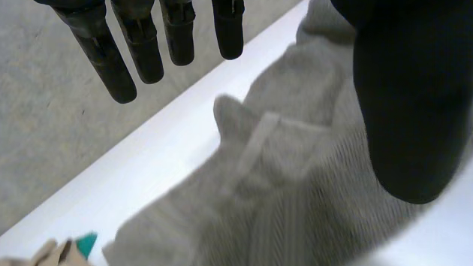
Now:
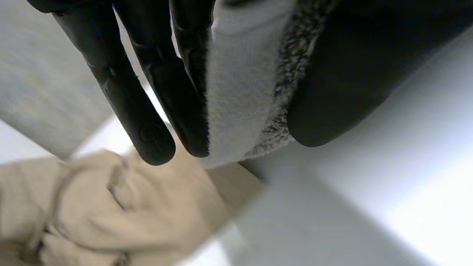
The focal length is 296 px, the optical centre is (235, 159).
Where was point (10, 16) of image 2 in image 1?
out of view
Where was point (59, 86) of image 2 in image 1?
out of view
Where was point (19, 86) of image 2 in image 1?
out of view
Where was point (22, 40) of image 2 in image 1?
out of view
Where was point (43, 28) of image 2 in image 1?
out of view
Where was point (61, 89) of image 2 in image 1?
out of view
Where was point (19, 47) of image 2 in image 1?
out of view
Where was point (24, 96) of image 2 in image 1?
out of view
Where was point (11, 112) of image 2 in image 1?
out of view
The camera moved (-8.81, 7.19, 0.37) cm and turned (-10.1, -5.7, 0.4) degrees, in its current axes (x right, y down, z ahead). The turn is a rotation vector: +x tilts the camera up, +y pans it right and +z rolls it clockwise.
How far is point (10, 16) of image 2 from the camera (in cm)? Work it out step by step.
Match in image 1: out of view, so can't triangulate
Depth ≈ 54.5 cm
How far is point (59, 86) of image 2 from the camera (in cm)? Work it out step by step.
Match in image 1: out of view, so can't triangulate
Depth ≈ 62.8 cm
